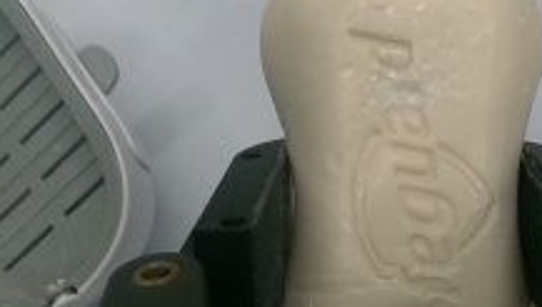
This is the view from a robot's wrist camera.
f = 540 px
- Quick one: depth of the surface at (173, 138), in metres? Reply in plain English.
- Looking through the camera, the surface at (173, 138) is about 0.239 metres away.
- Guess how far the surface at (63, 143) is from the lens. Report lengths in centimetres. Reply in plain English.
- In this image, the depth of the surface at (63, 143) is roughly 20.4 centimetres.
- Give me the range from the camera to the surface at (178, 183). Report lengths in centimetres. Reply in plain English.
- The z-distance from the camera to the surface at (178, 183) is 23.2 centimetres.
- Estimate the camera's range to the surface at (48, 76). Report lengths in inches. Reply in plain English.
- Looking through the camera, the surface at (48, 76) is about 7.8 inches away.
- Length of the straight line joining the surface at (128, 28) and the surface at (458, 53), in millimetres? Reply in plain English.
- As the crow flies, the surface at (128, 28) to the surface at (458, 53) is 205 millimetres.
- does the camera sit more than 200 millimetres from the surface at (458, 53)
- No
